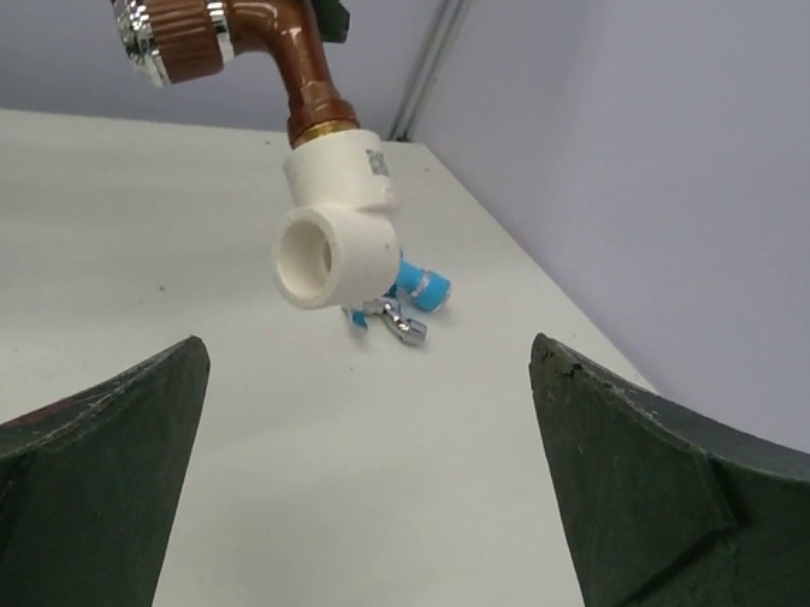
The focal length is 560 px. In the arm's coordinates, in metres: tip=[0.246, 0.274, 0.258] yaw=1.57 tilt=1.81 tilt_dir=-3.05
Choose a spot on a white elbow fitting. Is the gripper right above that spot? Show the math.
White elbow fitting: at (334, 245)
Spot straight below the gripper: below the picture
Error right in the picture ≈ -0.014 m
Error up in the picture ≈ 0.038 m
Picture right, in the arm's axes = (cos(yaw), sin(yaw)) = (cos(1.57), sin(1.57)) = (0.001, 1.000)
Picture up, in the arm's axes = (-sin(yaw), cos(yaw)) = (-1.000, 0.001)
Move = error right · picture right + error up · picture up = -0.014 · (0.001, 1.000) + 0.038 · (-1.000, 0.001) = (-0.038, -0.014) m
Goal = tip + move = (0.246, 0.274) + (-0.038, -0.014) = (0.208, 0.260) m
Length of the move = √((-0.038)² + (-0.014)²) = 0.040 m
Lined up (within 0.02 m)? 0.040 ≥ 0.02, so no
